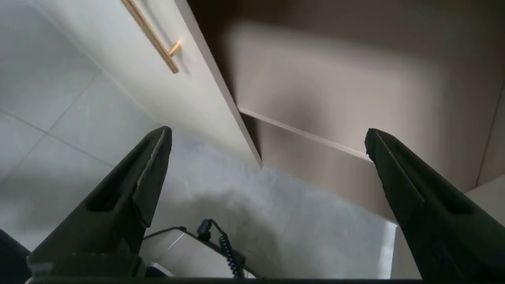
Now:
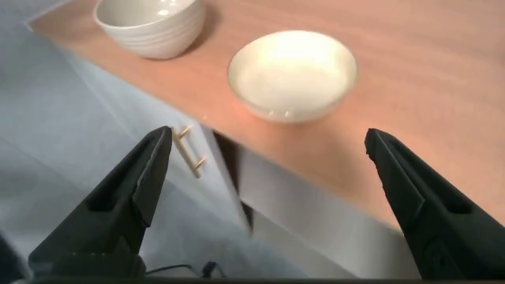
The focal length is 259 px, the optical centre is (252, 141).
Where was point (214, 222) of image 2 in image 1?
[218, 161]
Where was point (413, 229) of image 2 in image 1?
on the gripper
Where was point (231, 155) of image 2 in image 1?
[221, 66]
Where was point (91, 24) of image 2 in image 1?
out of view
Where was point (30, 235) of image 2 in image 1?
[13, 194]
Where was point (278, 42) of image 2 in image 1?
out of view
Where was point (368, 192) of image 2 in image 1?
out of view
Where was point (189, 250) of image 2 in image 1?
[197, 193]
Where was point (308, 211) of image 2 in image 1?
[322, 109]
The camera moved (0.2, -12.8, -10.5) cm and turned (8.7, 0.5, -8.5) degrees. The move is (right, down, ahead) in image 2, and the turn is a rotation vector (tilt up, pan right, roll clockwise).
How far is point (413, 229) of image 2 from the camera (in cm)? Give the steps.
Same point in image 1: it moves with the camera, so can't triangulate
Estimated depth ≈ 8.8 cm
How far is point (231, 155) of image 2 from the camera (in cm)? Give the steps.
Same point in image 1: (221, 66)
Lens distortion: small
With the camera's turn undone = (221, 66) rotated by (-8.7, -0.5, 8.5) degrees = (228, 103)
Disparity in y = 103 − 155 = -52 px
Pixels from centre = 103 − 141 = -38 px
Depth = (focal length × move down − pixels from centre × move ahead) / disparity = (259 × (-12.8) − (-38) × (-10.5)) / (-52) = (-3315.2 − 399) / (-52) = -3714.2 / (-52) = 71.4 cm
